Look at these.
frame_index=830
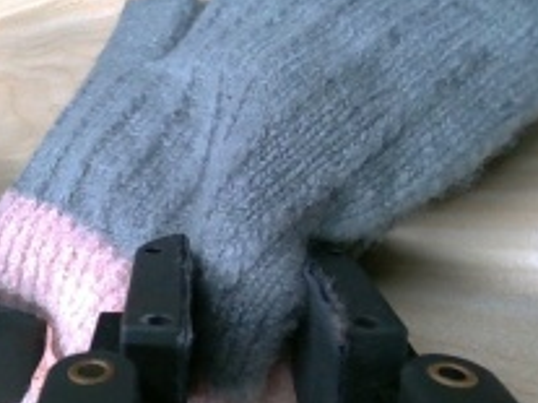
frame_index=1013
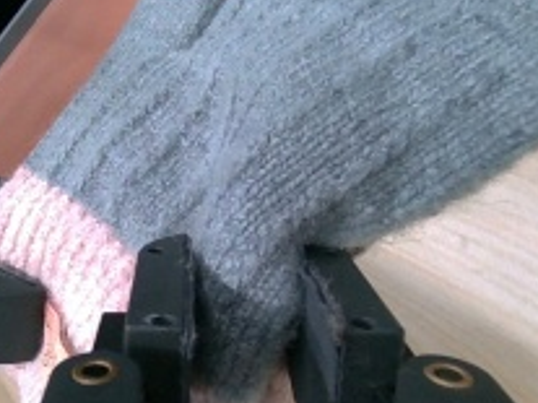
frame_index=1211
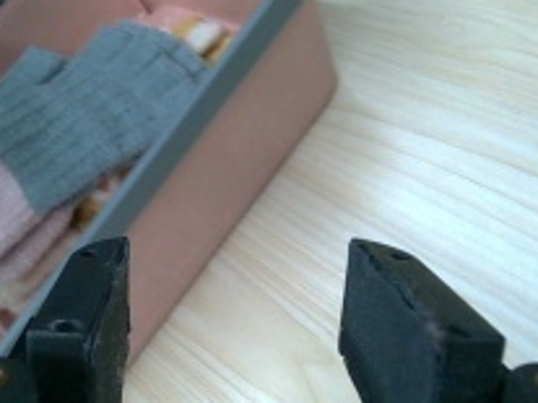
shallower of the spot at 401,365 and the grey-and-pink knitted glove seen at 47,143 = the spot at 401,365
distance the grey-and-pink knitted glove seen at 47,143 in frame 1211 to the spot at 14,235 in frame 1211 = 0.048 meters
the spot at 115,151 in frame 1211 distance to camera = 0.259 meters
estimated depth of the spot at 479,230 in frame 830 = 0.108 meters
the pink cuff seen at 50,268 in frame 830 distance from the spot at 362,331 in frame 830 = 0.077 meters
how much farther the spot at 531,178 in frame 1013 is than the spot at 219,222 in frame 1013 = 0.167 meters
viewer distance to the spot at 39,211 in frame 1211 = 0.249 meters
